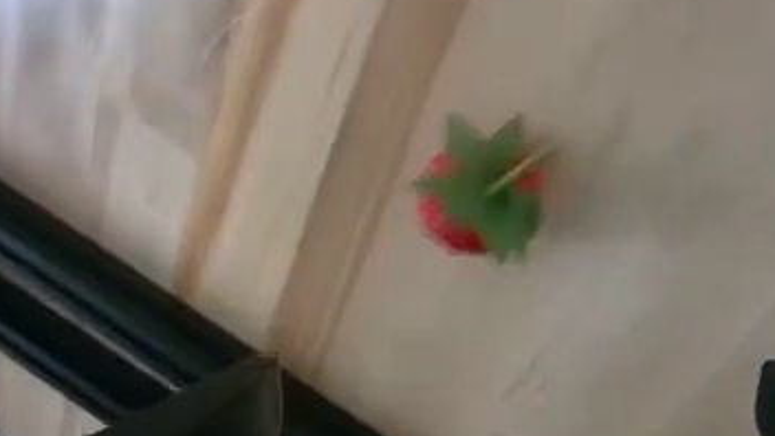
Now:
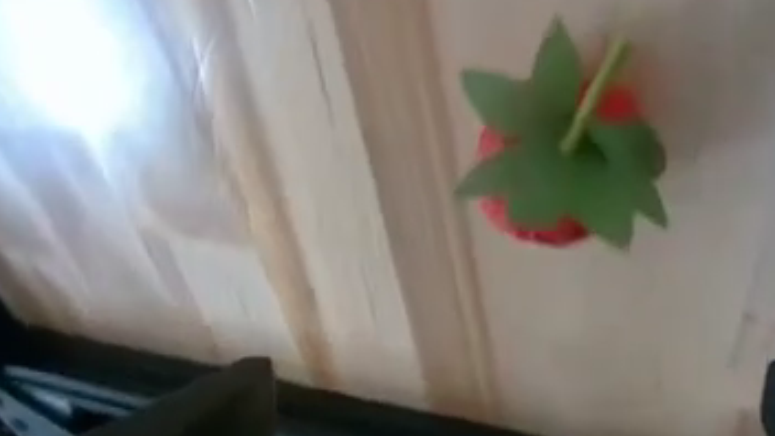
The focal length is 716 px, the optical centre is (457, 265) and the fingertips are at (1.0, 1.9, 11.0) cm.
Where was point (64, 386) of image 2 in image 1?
out of view
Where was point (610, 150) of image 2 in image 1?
[513, 208]
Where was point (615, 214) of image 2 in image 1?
[500, 248]
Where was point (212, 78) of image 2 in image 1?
[252, 23]
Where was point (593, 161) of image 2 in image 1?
[499, 209]
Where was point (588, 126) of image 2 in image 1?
[508, 187]
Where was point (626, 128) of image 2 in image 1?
[527, 199]
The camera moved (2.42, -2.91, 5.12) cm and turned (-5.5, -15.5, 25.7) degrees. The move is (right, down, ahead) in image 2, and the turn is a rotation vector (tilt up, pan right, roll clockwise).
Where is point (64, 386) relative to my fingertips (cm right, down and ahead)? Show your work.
Match in image 1: out of view, so can't triangulate
Depth ≈ 28.2 cm
Right of the camera = (x - centre x) × depth / focal length = (64 - 457) × 28.2 / 716 = -15.5 cm
Down from the camera = (y - centre y) × depth / focal length = (386 - 265) × 28.2 / 716 = 4.8 cm
From the fingertips = (right, down, depth) - fingertips = (-15.5, 4.8, 28.2) - (1.0, 1.9, 11.0) = (-16.5, 2.9, 17.2) cm
Would closing now pinch that exact spot? no
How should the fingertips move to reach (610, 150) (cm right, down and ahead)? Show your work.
Match in image 1: (513, 208)
Lens distortion: small
Without the rotation = (513, 208) rotated by (5.5, 15.5, -25.7) degrees = (663, 70)
Shift in y = 70 - 150 = -80 px
Pixels from centre = 70 - 265 = -195 px
Depth = (focal length × move down - pixels from centre × move ahead) / shift = (716 × (-2.91) - (-195) × 5.12) / (-80) = (-2083.56 - (-998.4)) / (-80) = -1085.16 / (-80) = 13.6 cm
Right of the camera = (x - centre x) × depth / focal length = (610 - 457) × 13.6 / 716 = 2.9 cm
Down from the camera = (y - centre y) × depth / focal length = (150 - 265) × 13.6 / 716 = -2.2 cm
From the fingertips = (right, down, depth) - fingertips = (2.9, -2.2, 13.6) - (1.0, 1.9, 11.0) = (1.9, -4.1, 2.6) cm
Would closing now pinch that exact spot? no
